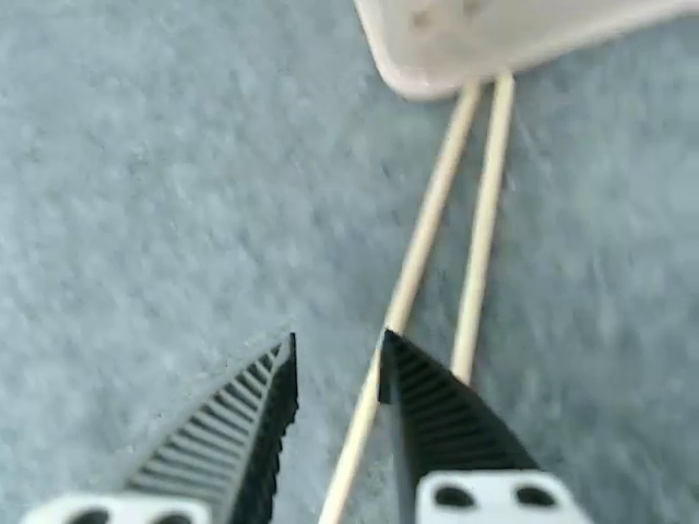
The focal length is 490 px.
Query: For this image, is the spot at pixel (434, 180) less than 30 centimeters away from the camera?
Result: yes
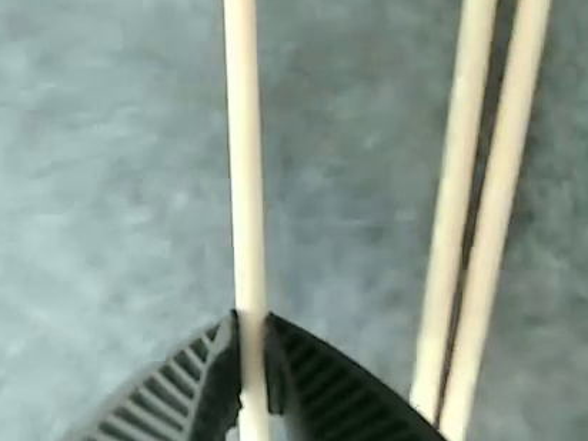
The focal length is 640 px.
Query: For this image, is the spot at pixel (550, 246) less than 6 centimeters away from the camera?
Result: no
